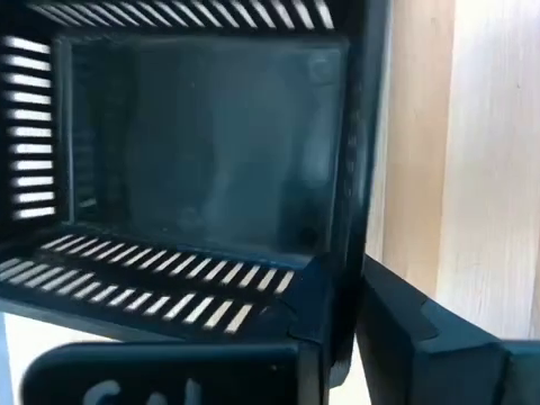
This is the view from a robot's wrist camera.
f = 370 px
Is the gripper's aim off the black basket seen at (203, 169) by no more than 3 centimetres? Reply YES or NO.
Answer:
NO.
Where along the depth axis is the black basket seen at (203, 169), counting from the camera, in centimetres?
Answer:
19.0 centimetres.
